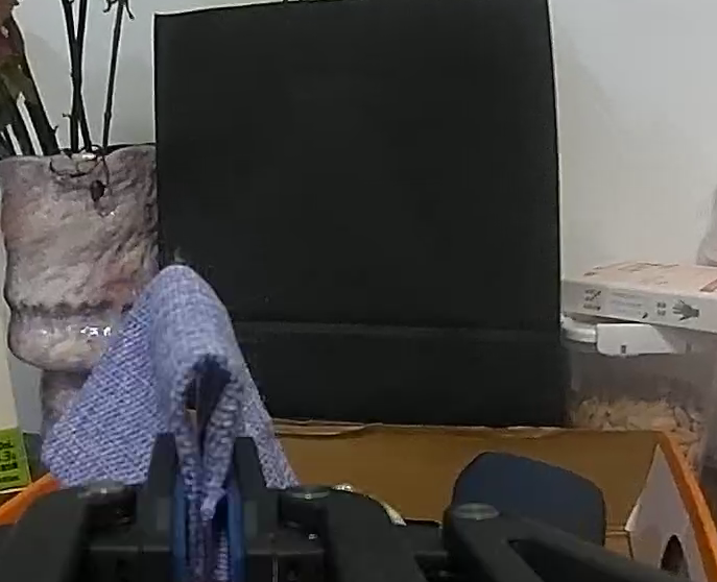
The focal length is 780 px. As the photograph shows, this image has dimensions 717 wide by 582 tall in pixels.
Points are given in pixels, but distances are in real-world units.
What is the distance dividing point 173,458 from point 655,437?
0.381 m

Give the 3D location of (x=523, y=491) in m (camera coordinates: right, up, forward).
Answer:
(0.074, -0.087, 0.327)

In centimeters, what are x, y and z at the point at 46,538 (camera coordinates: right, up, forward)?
(-3.4, -2.9, 8.0)

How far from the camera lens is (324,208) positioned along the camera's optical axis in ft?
1.535

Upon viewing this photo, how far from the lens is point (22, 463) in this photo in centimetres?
51.1

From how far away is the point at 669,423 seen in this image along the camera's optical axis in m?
0.466

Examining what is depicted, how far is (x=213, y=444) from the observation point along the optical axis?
0.117 meters

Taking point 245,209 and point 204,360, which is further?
point 245,209

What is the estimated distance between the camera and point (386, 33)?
1.447 feet

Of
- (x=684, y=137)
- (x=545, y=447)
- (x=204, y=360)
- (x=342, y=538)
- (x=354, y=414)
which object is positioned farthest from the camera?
(x=684, y=137)

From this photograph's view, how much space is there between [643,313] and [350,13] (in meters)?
0.250

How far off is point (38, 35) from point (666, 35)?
0.493 metres

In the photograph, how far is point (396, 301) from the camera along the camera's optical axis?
46.8 cm

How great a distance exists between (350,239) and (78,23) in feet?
0.698

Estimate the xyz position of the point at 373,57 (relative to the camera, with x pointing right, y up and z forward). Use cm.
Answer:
(1.2, 13.7, 44.5)

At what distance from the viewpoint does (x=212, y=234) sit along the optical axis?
48.5 centimetres

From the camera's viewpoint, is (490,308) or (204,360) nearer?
(204,360)

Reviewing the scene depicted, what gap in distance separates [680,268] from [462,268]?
16.5cm

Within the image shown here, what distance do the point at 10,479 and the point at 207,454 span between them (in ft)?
1.525

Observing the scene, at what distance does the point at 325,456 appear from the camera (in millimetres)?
473

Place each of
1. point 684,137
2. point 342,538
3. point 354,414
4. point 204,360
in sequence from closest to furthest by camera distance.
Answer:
1. point 342,538
2. point 204,360
3. point 354,414
4. point 684,137

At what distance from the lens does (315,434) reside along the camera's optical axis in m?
0.471
